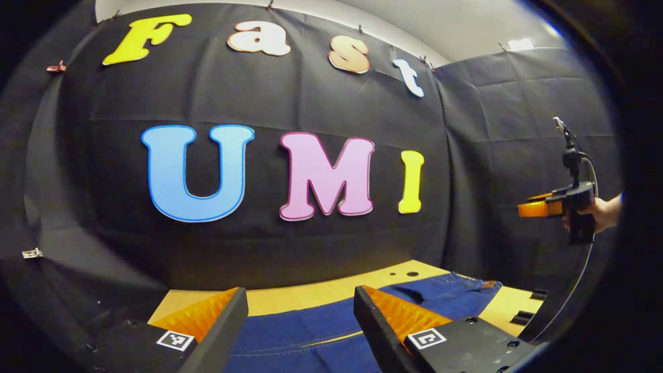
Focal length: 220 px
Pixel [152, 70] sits 444 mm from the camera.
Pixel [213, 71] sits 546 mm from the camera.
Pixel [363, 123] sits 823 mm from the camera.
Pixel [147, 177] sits 461 mm from the camera.
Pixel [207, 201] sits 541 mm from the camera.
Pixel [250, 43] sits 618 mm from the camera.
